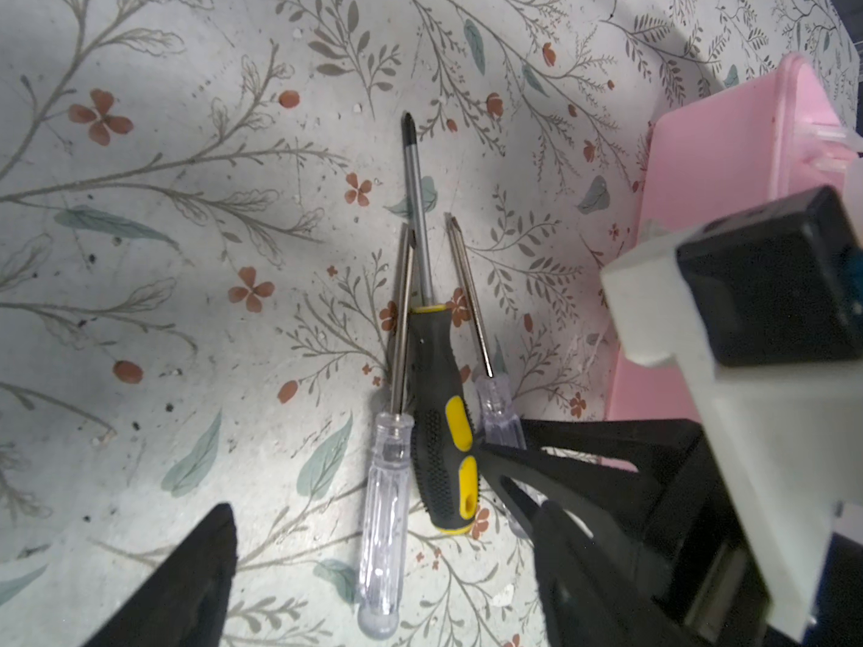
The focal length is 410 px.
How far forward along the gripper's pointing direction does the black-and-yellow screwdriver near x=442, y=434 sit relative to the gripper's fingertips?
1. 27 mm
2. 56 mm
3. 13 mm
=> 2
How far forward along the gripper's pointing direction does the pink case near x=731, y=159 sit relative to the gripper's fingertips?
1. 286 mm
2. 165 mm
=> 2
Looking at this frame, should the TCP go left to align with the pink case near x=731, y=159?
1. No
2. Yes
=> 1
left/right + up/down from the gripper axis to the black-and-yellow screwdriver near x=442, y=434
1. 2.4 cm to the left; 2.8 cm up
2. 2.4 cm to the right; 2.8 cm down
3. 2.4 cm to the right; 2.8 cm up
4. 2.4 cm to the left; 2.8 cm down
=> 2
